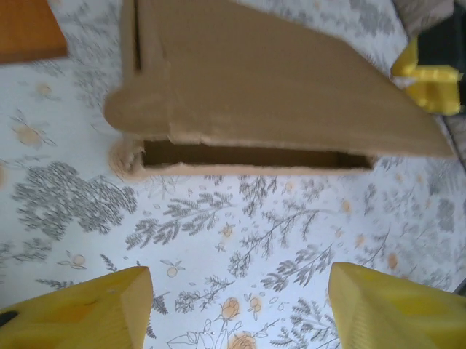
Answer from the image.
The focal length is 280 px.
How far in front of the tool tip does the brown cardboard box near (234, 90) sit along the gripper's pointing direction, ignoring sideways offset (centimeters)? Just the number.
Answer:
9.7
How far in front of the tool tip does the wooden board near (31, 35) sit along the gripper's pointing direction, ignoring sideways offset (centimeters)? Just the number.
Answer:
17.5
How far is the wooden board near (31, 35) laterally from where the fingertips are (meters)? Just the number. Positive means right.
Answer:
-0.162
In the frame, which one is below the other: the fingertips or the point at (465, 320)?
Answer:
the point at (465, 320)
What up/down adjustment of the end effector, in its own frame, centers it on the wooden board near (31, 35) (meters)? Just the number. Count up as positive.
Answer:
0.074
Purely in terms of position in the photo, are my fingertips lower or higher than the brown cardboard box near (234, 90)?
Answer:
lower
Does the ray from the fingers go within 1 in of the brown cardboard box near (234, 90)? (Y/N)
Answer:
N
